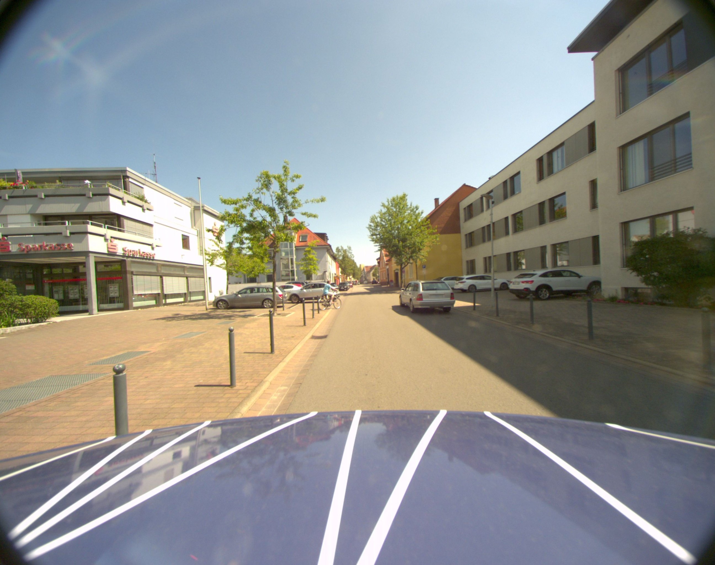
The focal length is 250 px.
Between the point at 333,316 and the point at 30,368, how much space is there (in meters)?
9.27

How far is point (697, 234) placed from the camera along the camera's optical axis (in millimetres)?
8272

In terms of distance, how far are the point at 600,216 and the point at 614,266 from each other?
2410 millimetres

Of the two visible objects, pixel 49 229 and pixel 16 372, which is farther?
pixel 49 229

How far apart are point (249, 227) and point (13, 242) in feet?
43.9

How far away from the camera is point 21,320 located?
34.7ft

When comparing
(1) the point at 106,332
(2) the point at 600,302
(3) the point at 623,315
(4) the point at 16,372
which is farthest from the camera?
(2) the point at 600,302

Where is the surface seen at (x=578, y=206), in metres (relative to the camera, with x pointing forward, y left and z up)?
(15.60, -13.63, 4.88)

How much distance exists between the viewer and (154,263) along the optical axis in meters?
18.2

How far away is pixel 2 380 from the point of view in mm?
4752

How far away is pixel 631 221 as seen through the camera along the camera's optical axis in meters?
10.4

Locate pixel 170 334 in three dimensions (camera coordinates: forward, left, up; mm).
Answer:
(8871, 6660, -1727)

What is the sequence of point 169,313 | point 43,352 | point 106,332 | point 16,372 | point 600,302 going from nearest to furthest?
1. point 16,372
2. point 43,352
3. point 106,332
4. point 600,302
5. point 169,313

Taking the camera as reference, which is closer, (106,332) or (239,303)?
(106,332)

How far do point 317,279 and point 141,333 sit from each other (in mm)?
30283

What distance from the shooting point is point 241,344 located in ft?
23.4

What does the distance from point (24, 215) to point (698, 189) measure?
105ft

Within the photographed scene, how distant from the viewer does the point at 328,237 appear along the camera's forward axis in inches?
1801

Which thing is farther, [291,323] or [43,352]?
[291,323]

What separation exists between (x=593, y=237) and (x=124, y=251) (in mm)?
28399

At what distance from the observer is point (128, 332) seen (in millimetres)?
9431

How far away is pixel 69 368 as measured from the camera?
5351 mm

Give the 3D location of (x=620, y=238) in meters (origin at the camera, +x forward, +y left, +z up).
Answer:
(10.87, -11.34, 2.04)
